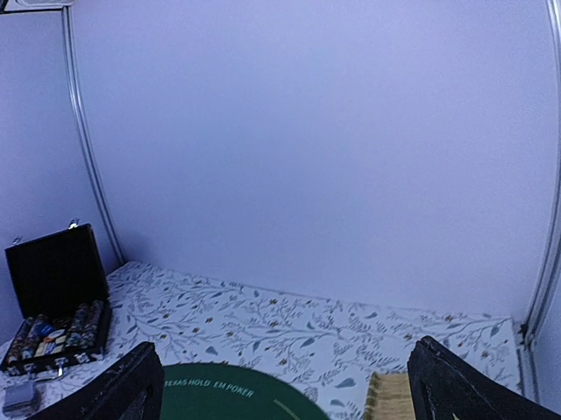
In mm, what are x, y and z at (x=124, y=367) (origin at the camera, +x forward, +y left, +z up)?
(73, 48, -48)

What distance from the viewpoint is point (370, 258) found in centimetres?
52.6

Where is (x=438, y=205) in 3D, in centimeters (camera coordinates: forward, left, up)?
(43.5, -25.1, 0.5)

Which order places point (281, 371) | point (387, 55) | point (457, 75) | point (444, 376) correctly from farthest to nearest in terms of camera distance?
point (281, 371), point (387, 55), point (457, 75), point (444, 376)

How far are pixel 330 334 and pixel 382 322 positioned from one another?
0.099 meters

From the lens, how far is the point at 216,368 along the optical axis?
461mm

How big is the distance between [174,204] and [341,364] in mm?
542

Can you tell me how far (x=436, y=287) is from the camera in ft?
1.581

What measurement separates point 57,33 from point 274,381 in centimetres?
115.9

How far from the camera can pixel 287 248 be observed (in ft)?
1.995

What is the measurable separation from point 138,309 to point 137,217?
0.295 m

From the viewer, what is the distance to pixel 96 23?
2.122 feet

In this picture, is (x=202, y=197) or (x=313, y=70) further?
(x=202, y=197)

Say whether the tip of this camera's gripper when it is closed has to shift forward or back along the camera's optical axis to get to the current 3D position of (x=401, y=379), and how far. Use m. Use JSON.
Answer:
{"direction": "forward", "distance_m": 0.259}

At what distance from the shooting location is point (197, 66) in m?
0.551

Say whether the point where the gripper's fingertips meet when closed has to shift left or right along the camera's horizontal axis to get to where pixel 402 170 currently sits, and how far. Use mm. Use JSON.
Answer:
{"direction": "right", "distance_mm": 190}

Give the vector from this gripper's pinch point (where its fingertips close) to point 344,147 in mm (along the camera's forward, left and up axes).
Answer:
(384, -100, 153)

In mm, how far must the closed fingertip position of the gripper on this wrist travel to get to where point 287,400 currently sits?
372

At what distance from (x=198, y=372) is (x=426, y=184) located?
496 mm

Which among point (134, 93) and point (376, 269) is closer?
point (376, 269)

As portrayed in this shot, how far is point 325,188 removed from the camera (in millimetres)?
521

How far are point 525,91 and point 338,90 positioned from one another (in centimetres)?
29.5

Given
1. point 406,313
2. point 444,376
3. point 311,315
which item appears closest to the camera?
point 444,376

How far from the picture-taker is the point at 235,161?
23.29 inches

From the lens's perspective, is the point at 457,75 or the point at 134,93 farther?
the point at 134,93

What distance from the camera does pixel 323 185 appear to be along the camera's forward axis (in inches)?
20.49

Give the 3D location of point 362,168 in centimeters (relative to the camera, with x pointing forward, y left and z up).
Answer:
(47.6, -13.2, 6.6)
